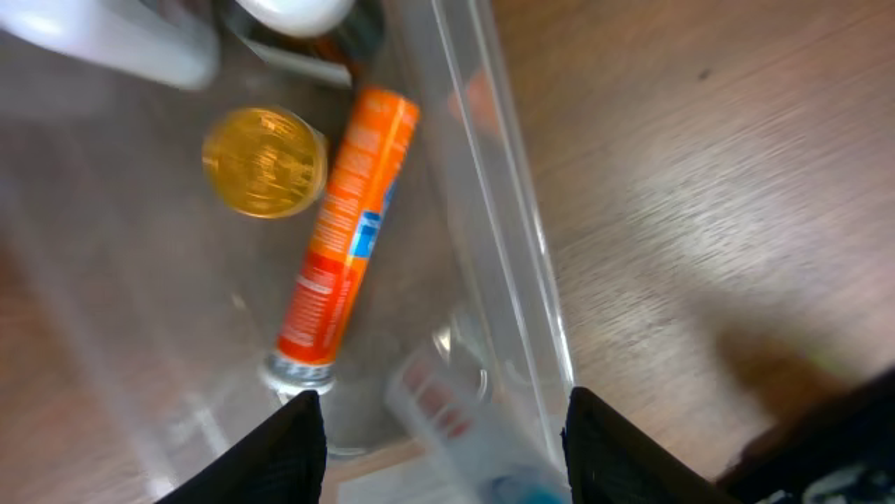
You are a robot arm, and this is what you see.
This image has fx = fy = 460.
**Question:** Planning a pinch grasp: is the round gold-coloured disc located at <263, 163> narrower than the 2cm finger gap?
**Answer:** no

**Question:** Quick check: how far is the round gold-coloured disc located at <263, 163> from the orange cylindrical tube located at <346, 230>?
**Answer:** 4.6cm

